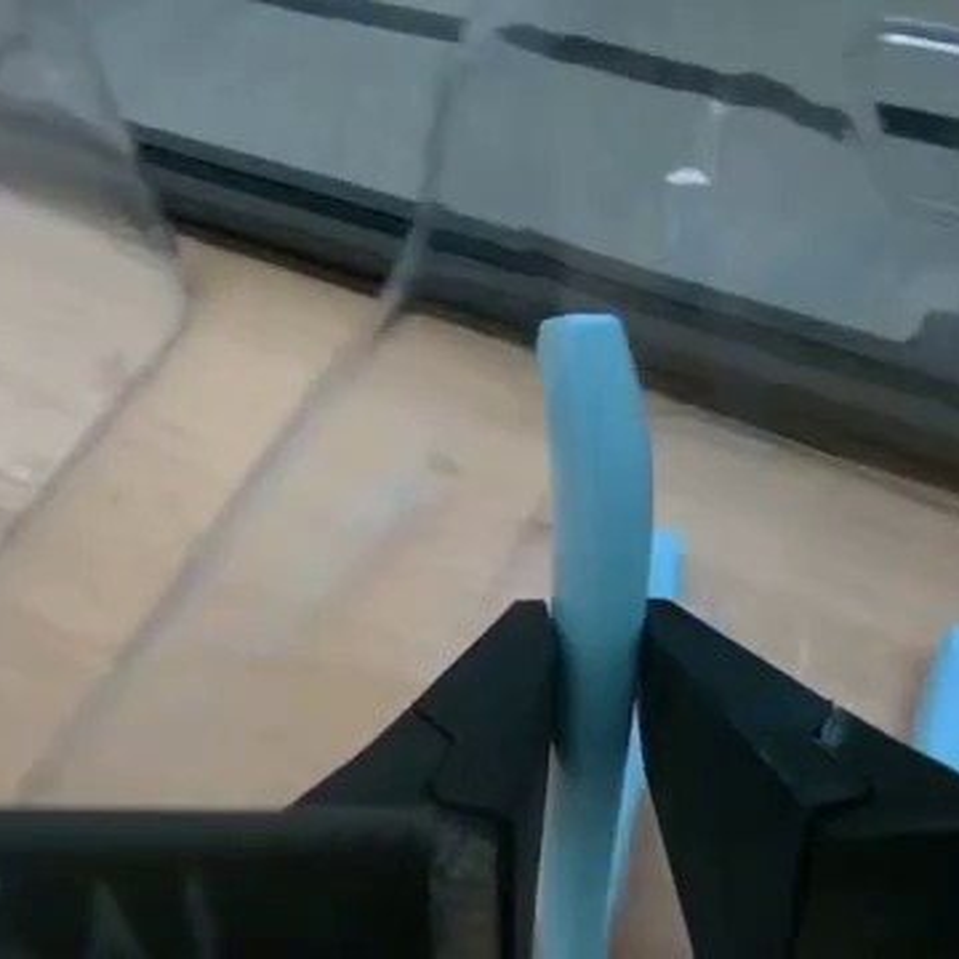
<question>If I'm looking through this camera, how far away is the light-blue spoon handle at (587, 507)?</question>
<answer>Approximately 0.091 meters.</answer>
